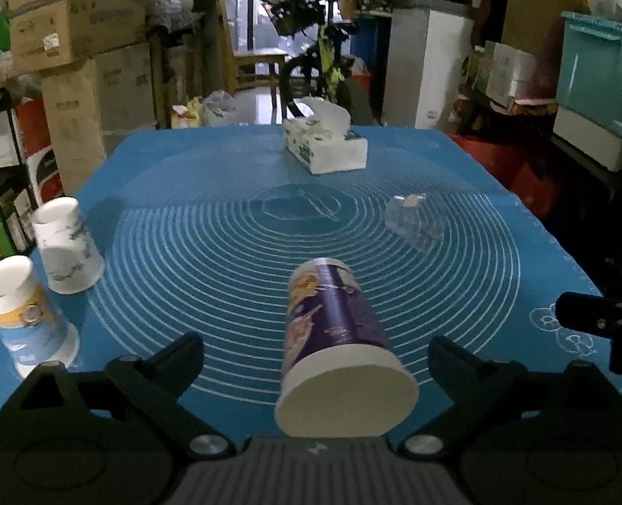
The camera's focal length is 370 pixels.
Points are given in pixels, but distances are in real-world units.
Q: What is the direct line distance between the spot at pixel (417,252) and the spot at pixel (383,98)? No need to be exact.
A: 195 cm
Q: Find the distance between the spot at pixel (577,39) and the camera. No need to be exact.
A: 61 cm
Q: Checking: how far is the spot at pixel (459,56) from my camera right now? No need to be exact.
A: 136 cm
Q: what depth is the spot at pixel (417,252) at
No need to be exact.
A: 38 cm
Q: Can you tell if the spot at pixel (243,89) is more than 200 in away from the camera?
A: no
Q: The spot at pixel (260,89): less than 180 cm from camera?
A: no
